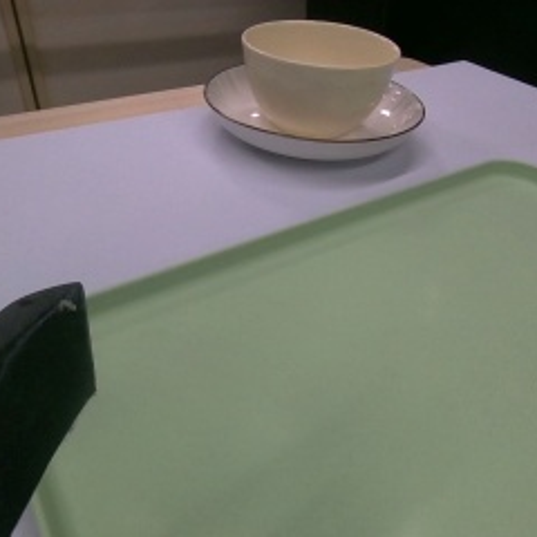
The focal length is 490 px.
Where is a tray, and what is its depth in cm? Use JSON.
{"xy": [323, 403], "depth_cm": 20.4}
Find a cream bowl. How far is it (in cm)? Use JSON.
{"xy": [309, 48], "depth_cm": 42.4}
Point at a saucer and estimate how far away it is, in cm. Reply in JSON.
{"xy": [394, 117], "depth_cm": 41.5}
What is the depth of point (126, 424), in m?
0.190
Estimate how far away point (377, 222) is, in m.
0.310
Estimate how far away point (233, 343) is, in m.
0.225
